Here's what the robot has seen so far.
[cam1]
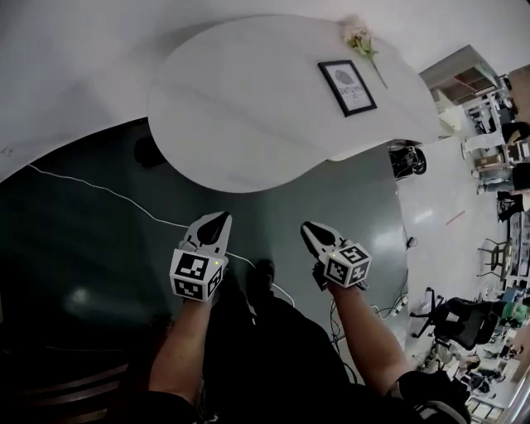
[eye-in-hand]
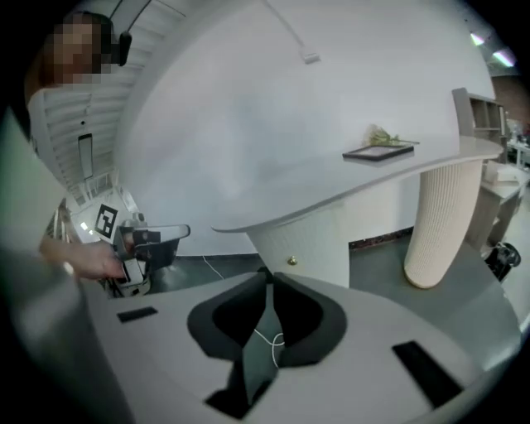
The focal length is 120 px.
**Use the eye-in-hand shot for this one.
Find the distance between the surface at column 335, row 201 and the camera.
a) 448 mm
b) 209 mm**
b

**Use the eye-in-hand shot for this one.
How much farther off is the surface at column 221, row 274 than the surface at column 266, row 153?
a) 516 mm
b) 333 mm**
a

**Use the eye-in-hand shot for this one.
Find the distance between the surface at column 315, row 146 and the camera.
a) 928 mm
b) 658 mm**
b

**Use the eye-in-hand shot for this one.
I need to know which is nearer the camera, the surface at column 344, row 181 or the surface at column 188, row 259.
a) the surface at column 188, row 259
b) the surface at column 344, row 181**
b

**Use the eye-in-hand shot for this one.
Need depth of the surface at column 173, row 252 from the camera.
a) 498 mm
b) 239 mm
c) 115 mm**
b

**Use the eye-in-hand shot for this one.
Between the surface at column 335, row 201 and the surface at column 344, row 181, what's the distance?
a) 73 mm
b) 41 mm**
a

